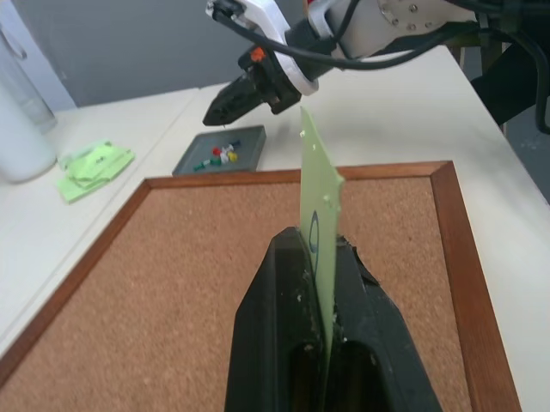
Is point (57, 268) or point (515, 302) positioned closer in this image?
point (515, 302)

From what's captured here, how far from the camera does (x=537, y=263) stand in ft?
0.651

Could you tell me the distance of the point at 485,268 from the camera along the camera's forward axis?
20.3 centimetres

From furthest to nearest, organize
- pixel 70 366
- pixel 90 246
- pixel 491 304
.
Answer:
1. pixel 90 246
2. pixel 70 366
3. pixel 491 304

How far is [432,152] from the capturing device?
0.982ft

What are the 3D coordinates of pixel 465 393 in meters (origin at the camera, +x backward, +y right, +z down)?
(-0.149, 0.085, 0.082)

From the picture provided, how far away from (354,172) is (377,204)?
0.138 feet

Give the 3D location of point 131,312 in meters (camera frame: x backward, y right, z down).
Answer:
(-0.228, -0.097, 0.069)

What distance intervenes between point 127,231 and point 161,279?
79mm

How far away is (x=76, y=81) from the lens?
2.763ft

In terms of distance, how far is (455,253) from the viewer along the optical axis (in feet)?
0.667

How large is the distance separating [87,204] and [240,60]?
239 millimetres

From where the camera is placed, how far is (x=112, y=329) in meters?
0.221

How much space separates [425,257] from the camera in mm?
207

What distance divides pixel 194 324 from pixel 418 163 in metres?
0.206

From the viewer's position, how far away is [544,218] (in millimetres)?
221

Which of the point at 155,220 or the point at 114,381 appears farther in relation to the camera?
the point at 155,220
